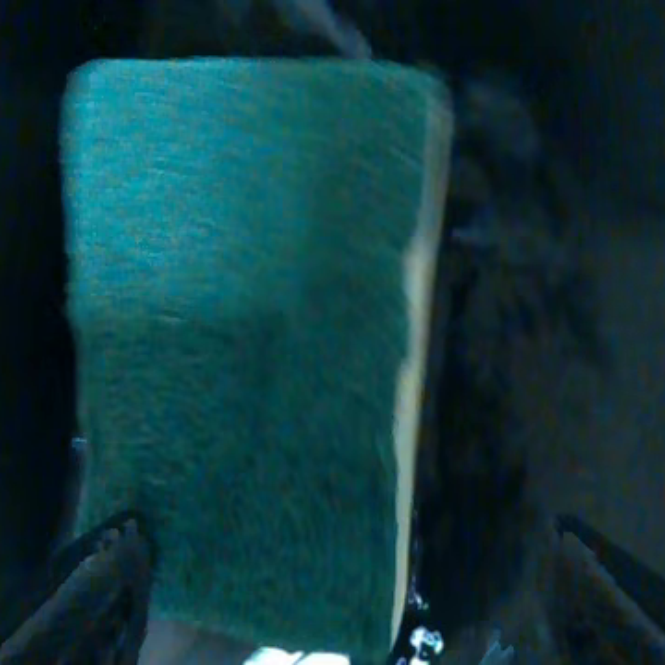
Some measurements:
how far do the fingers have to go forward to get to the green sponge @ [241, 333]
0.5 in.

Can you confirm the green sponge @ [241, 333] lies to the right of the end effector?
Nope.

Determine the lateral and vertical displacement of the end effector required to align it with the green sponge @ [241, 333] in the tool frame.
Left by 0.6 in, up by 1.3 in.

